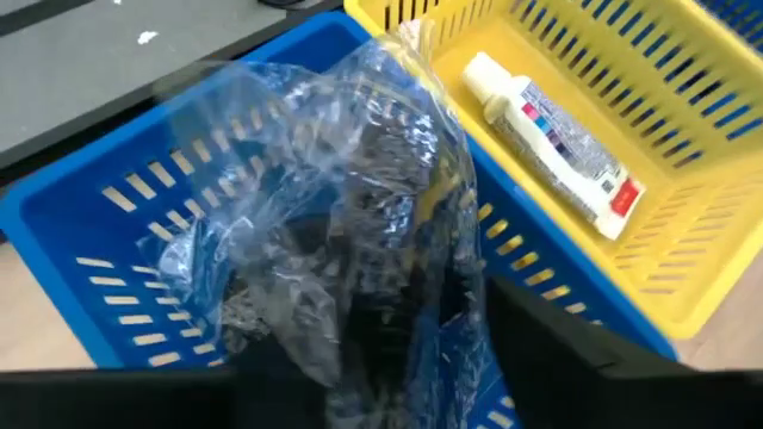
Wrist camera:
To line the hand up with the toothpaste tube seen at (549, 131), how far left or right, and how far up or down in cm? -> right: 6.3 and up: 3.4
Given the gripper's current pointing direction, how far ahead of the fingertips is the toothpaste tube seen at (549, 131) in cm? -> 7.8
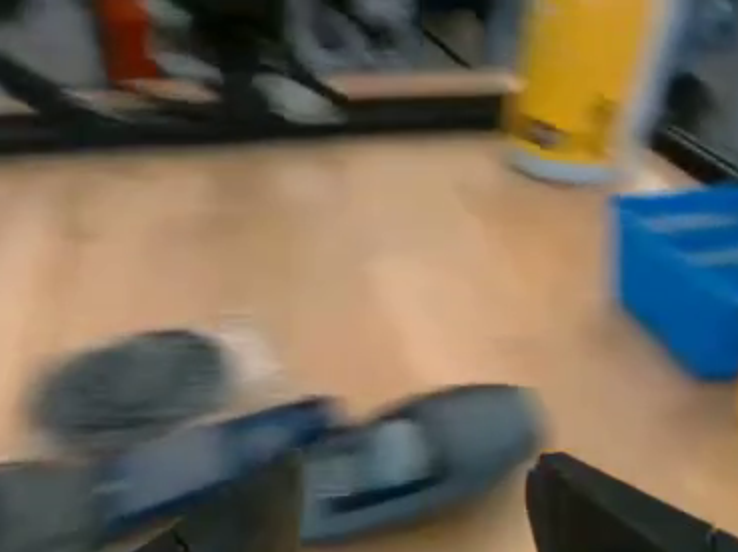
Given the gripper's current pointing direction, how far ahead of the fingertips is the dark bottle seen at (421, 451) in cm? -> 11.8
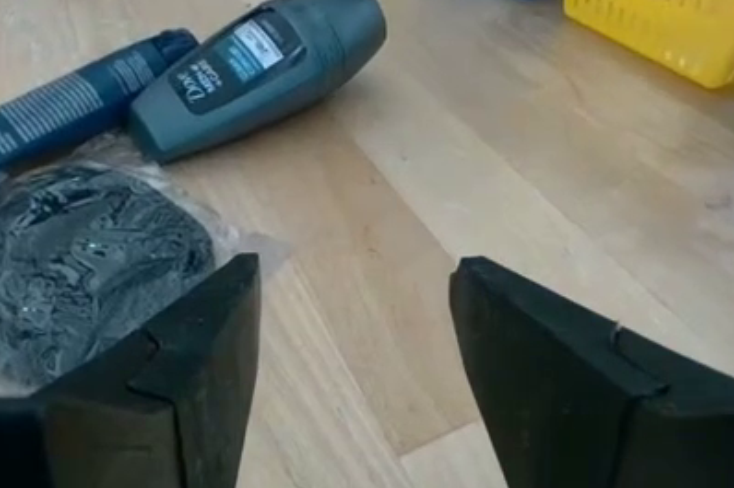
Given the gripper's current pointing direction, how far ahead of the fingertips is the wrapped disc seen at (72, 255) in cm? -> 6.4
